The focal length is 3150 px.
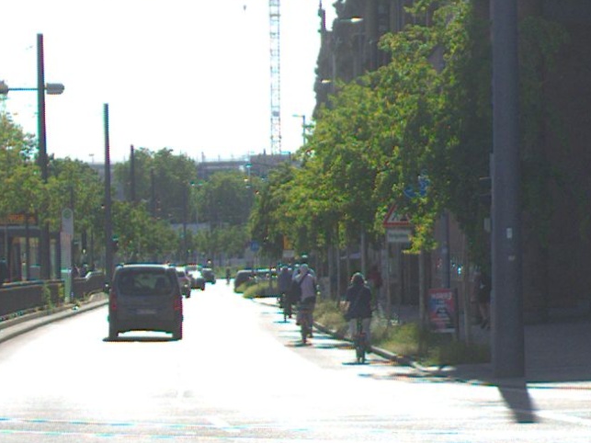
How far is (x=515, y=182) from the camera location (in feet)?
180

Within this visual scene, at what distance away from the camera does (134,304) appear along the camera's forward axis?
75.0 m

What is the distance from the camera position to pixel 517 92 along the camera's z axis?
5490 cm

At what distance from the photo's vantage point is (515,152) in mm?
55654
